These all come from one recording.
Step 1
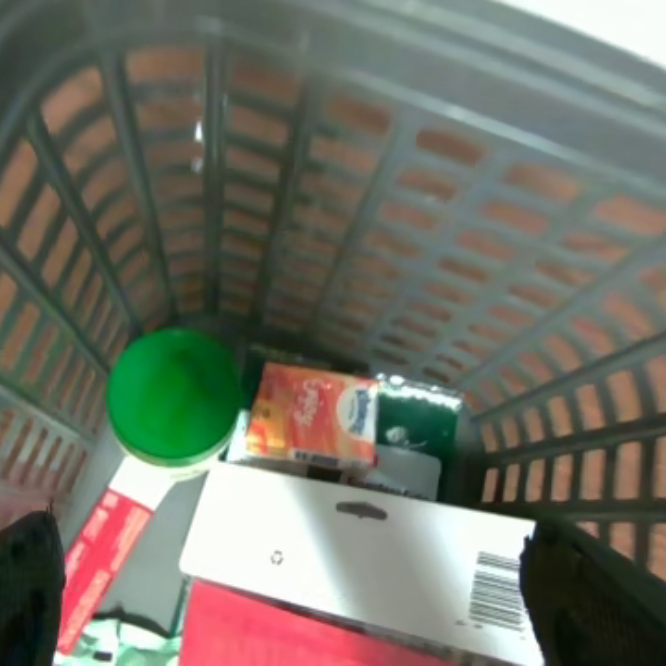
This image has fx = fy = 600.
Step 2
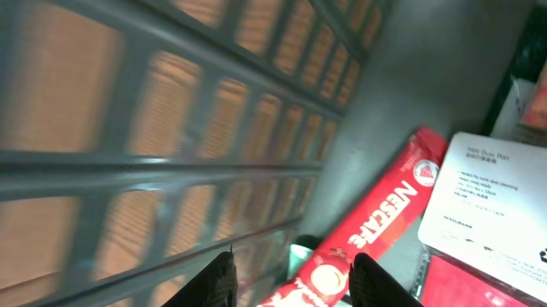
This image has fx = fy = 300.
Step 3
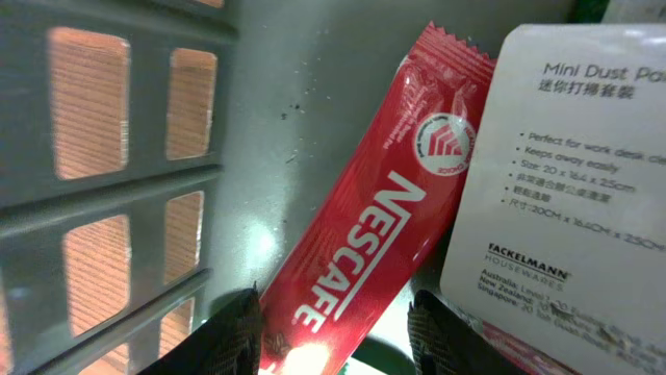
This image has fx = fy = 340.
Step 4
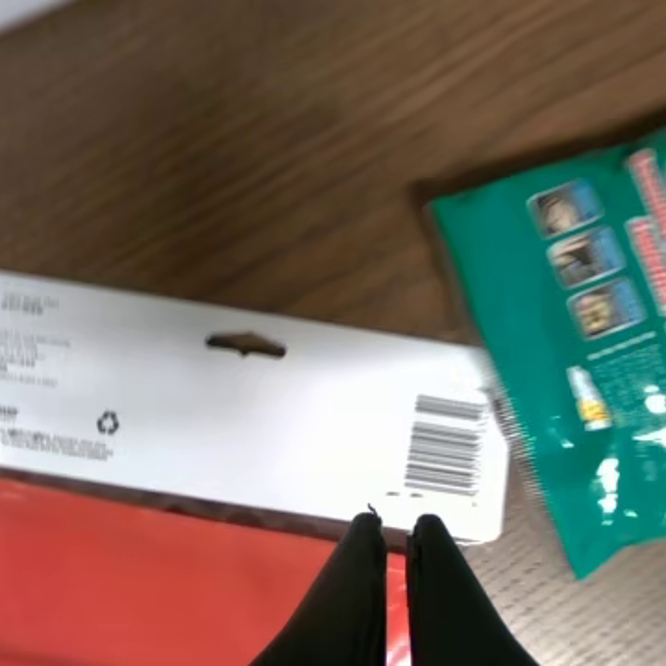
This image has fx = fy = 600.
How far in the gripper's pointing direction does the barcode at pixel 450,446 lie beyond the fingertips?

Around 10.6 cm forward.

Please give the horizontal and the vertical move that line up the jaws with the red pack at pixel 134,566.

Correction is 8.9 cm to the left and 8.6 cm down.

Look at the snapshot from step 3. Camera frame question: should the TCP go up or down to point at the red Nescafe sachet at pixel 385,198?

I'd say up.

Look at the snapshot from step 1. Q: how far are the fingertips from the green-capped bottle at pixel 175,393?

The gap is 19.9 cm.

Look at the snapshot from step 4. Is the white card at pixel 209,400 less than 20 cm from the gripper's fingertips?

Yes

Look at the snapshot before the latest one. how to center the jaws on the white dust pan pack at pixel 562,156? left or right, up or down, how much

4.3 cm to the right and 5.0 cm up, then it's aligned.

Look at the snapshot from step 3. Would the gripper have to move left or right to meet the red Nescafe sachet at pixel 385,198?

Right, I think.

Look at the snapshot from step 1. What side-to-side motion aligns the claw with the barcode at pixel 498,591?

Best guess: 9.4 cm to the right.

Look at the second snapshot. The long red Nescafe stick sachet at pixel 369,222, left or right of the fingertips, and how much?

It comes to 4.9 cm to the right.

